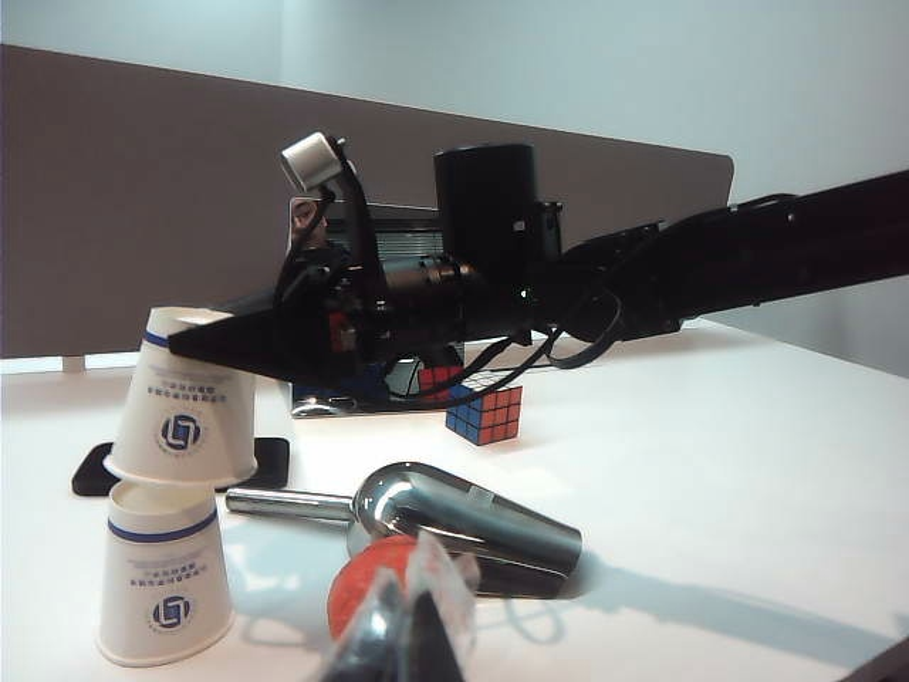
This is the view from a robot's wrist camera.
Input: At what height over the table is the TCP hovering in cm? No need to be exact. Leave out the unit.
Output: 21
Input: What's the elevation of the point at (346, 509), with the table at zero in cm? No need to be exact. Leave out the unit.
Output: 2
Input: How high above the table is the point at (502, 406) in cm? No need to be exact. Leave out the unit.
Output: 4
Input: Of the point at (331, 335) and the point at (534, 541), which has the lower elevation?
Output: point at (534, 541)
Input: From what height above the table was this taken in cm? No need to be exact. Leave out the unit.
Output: 27
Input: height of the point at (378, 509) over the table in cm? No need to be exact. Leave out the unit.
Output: 4
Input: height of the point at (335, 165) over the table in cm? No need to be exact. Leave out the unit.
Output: 27
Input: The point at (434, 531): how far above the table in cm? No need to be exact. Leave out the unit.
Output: 3
